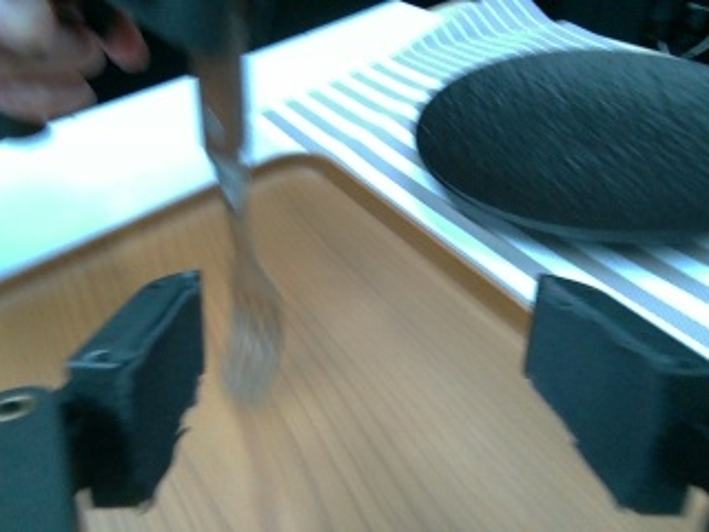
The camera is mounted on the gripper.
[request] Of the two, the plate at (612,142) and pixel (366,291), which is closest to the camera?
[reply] Pixel (366,291).
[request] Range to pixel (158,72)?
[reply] 48.2 centimeters.
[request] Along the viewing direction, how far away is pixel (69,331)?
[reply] 24.3 centimeters.
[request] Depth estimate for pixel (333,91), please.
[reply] 41.0 centimeters.
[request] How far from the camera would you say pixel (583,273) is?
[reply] 24.6 centimeters.
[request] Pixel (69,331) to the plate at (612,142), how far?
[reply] 33.3 centimeters.
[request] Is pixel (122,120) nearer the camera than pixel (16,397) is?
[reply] No.
